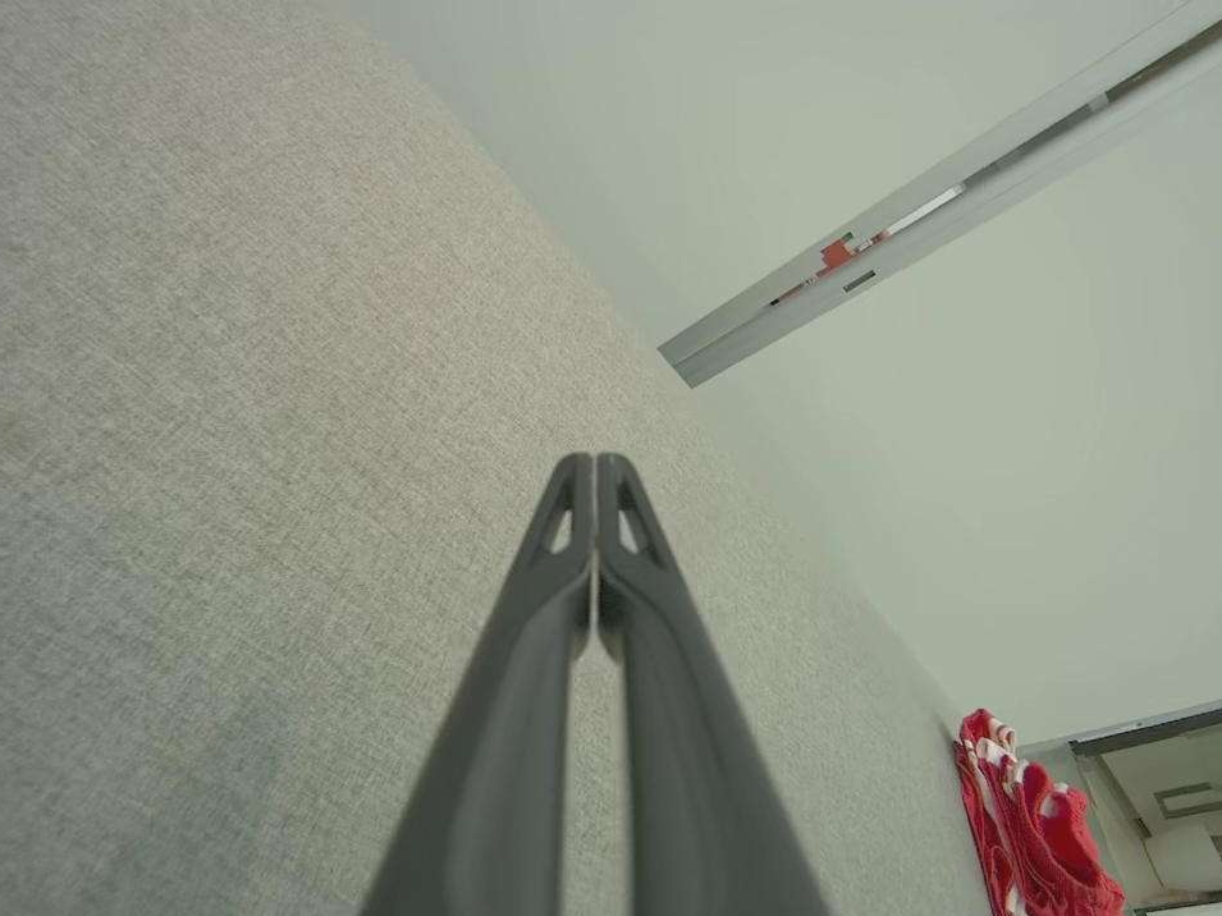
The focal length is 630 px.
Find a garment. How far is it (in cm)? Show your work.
Position in the image: (1049, 884)
Endpoints: (973, 834), (1086, 805)
Apparent span = √((1086 − 973)² + (834 − 805)²) = 117 px
True span ≈ 8.3 cm
Distance = focal length × true span ÷ apparent span = 630 × 8.3 ÷ 117 = 44.7 cm
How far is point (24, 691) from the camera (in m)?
0.12
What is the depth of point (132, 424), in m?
0.16
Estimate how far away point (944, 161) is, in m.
0.61
